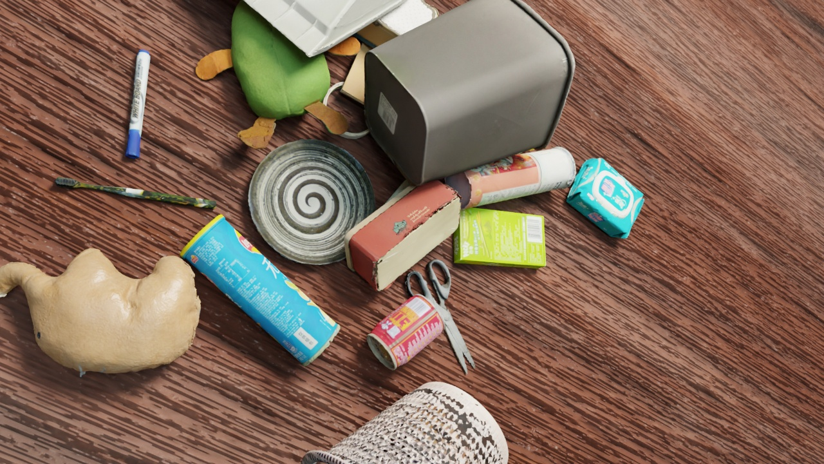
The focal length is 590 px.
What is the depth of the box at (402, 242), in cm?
82.5
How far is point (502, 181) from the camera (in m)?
0.89
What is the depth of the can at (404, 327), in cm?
81.9
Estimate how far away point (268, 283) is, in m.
0.72
